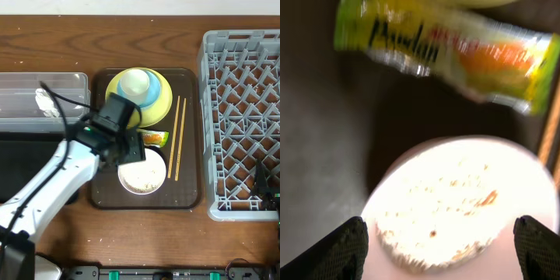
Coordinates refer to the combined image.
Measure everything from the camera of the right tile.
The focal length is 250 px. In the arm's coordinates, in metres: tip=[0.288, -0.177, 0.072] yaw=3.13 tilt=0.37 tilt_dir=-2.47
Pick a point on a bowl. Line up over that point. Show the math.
Bowl: at (460, 204)
Where the gripper would land: (406, 170)
Gap right in the image ≈ 0.037 m
Gap up in the image ≈ -0.028 m
Image right, in the arm's axes = (cos(yaw), sin(yaw)) = (cos(3.13), sin(3.13)) = (-1.000, 0.012)
Image up, in the arm's axes = (-sin(yaw), cos(yaw)) = (-0.012, -1.000)
Move = gap right · image right + gap up · image up = 0.037 · (-1.000, 0.012) + (-0.028) · (-0.012, -1.000) = (-0.037, 0.028) m
New position = tip + move = (0.288, -0.177) + (-0.037, 0.028) = (0.251, -0.149) m
Distance to move = √((-0.037)² + 0.028²) = 0.046 m
Lined up to begin with (within 0.02 m)? 0.046 ≥ 0.02, so no
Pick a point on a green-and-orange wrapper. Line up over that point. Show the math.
Green-and-orange wrapper: at (445, 46)
Where the gripper would land: (406, 170)
Gap right in the image ≈ 0.026 m
Gap up in the image ≈ 0.076 m
Image right, in the arm's axes = (cos(yaw), sin(yaw)) = (cos(3.13), sin(3.13)) = (-1.000, 0.012)
Image up, in the arm's axes = (-sin(yaw), cos(yaw)) = (-0.012, -1.000)
Move = gap right · image right + gap up · image up = 0.026 · (-1.000, 0.012) + 0.076 · (-0.012, -1.000) = (-0.027, -0.076) m
New position = tip + move = (0.288, -0.177) + (-0.027, -0.076) = (0.261, -0.253) m
Distance to move = √((-0.027)² + (-0.076)²) = 0.081 m
Lined up to begin with (within 0.02 m)? 0.081 ≥ 0.02, so no
